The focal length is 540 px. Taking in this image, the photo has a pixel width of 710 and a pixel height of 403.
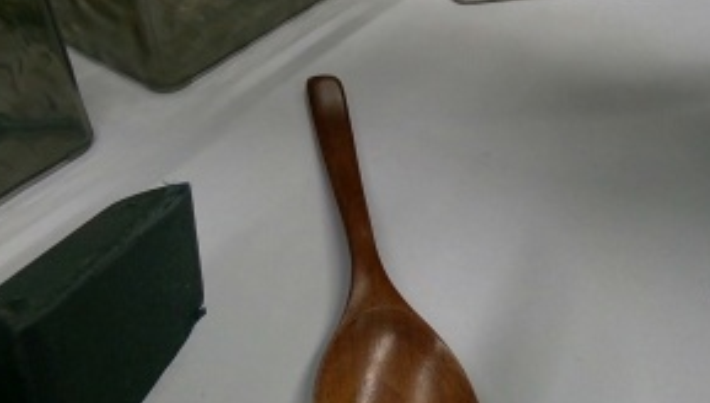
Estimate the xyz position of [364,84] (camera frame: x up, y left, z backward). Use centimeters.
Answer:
(5.4, -0.5, -24.6)

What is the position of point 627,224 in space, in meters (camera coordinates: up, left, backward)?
(-0.009, -0.106, -0.198)

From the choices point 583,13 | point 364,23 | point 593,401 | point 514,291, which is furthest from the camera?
point 583,13

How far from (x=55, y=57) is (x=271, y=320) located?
11.1cm

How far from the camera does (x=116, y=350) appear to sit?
70 millimetres

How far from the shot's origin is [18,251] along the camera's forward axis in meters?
0.179

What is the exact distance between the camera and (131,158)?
0.208m

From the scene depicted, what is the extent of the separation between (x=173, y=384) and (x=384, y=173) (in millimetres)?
103

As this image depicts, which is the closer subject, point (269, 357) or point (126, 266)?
point (126, 266)

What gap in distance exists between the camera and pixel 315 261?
0.181m

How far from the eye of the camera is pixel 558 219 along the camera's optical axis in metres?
0.198

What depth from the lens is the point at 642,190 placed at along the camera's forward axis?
0.689ft

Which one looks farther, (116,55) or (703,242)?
(116,55)

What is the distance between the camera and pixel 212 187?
0.200m

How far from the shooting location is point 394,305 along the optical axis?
155mm

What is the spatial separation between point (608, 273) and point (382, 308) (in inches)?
3.43

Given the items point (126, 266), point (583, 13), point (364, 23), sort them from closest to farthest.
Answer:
point (126, 266)
point (364, 23)
point (583, 13)

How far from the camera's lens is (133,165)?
0.206 metres

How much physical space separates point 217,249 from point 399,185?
0.228 ft

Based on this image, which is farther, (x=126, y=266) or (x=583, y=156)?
(x=583, y=156)

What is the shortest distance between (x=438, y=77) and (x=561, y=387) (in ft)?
0.501

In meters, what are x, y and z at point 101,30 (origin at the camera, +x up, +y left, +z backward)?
(0.071, 0.103, -0.226)

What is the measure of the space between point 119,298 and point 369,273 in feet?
0.336
